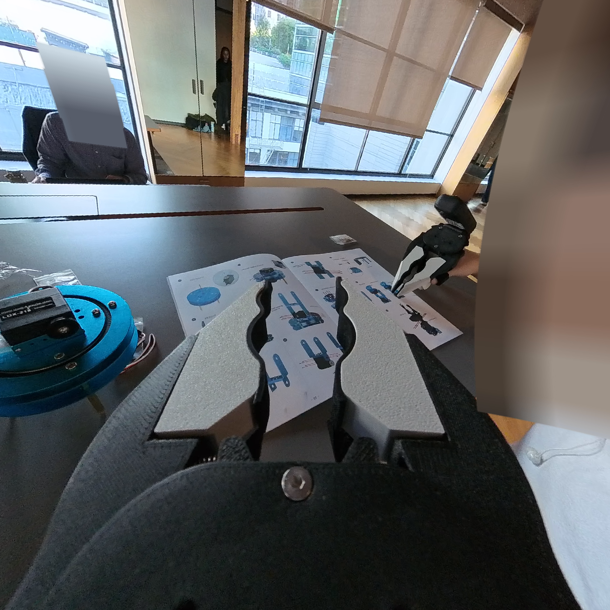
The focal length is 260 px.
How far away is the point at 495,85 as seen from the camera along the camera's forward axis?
4607 millimetres

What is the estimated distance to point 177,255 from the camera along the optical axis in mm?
449

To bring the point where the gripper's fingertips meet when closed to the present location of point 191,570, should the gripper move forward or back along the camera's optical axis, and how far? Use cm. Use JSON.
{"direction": "back", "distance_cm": 11.3}

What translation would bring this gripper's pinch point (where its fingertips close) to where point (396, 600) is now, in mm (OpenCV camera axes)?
(14, 58, -115)

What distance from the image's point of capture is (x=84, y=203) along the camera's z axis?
515 millimetres

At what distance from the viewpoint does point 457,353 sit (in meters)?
0.404

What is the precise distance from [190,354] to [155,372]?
1.1 centimetres

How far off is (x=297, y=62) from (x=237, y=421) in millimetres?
4300

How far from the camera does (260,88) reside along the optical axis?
3.121m

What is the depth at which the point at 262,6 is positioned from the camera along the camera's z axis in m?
2.621

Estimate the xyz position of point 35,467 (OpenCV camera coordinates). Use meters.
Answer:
(-0.217, 0.131, 0.206)

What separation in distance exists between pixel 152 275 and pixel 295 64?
4002 millimetres

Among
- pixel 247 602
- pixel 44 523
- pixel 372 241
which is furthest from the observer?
pixel 372 241

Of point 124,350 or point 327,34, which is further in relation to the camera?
point 327,34

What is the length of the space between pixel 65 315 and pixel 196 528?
234 millimetres

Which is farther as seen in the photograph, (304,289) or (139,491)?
(304,289)

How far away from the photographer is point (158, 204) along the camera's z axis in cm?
57.6

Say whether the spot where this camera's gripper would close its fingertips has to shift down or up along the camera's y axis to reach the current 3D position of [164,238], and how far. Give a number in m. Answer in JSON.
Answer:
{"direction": "up", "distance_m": 0.111}

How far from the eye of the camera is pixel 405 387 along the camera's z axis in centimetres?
7.4

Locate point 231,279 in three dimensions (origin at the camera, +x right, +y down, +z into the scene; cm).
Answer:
(-11.9, -4.1, 41.4)

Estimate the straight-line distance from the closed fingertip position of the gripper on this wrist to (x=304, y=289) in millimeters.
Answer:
283

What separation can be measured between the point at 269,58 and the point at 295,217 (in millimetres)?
3512

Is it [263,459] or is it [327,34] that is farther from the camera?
[327,34]

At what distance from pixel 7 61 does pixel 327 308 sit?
3.634 meters

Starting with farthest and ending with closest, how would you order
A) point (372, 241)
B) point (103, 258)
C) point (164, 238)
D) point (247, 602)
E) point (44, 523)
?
1. point (372, 241)
2. point (164, 238)
3. point (103, 258)
4. point (44, 523)
5. point (247, 602)

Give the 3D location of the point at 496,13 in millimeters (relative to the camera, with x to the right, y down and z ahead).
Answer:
(2842, -4331, 3806)

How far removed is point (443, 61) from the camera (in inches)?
154.86
